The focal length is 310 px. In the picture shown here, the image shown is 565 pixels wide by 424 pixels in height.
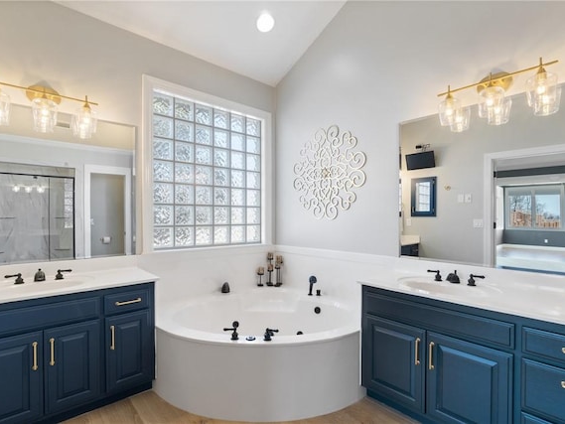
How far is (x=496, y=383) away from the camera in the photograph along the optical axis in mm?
1592

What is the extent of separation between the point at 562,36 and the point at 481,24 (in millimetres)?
494

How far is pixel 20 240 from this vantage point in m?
2.25

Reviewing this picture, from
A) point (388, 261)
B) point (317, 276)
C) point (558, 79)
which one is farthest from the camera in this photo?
point (317, 276)

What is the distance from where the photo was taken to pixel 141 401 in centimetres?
226

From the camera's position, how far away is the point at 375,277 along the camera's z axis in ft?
7.75

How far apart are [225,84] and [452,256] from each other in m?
2.73

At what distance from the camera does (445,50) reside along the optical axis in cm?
226

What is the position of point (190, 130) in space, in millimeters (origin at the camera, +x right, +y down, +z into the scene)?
(-917, -811, 3114)

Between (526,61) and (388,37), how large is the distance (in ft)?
3.60

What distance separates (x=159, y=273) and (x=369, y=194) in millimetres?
2021

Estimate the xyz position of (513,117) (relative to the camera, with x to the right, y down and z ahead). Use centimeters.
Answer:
(151, -61, 197)

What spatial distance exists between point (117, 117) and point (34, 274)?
4.44 ft

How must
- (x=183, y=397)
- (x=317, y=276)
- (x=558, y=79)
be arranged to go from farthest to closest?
(x=317, y=276)
(x=183, y=397)
(x=558, y=79)

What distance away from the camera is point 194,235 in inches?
124

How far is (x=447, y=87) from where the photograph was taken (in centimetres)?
226

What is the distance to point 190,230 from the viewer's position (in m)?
3.13

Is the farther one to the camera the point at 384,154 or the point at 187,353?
the point at 384,154

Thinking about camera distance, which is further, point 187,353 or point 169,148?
point 169,148

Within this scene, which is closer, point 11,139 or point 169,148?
point 11,139

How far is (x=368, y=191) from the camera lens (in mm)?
2749

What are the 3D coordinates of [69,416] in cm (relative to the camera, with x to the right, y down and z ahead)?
(-138, 133, 205)

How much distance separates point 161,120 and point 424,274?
2661 millimetres
